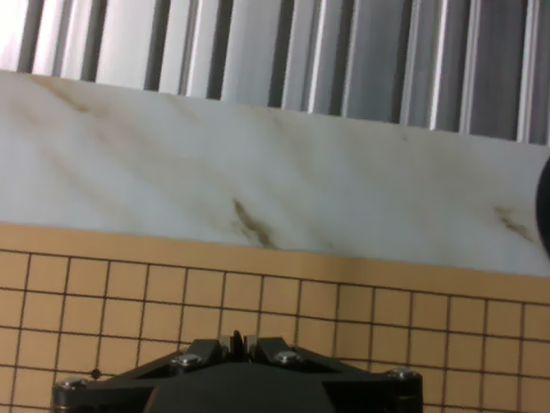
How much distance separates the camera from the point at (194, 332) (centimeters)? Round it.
32 centimeters
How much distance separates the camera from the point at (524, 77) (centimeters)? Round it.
35 centimeters
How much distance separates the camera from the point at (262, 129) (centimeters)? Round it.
33 centimeters
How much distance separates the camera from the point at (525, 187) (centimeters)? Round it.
35 centimeters
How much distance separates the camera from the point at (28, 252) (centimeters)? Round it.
31 centimeters
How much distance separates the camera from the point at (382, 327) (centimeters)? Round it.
33 centimeters
